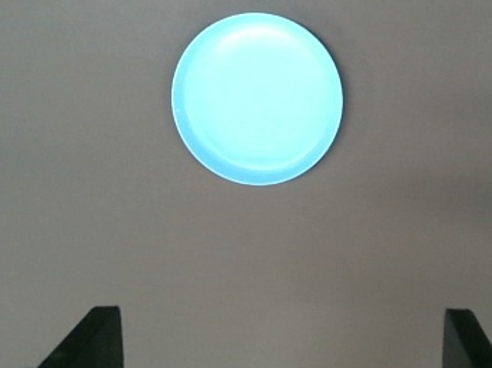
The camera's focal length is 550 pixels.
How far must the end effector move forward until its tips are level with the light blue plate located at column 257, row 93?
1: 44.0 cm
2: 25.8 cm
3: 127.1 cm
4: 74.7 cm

1

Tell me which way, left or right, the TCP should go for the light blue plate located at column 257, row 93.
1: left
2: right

1

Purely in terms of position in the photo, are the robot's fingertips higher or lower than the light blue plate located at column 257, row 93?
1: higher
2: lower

2

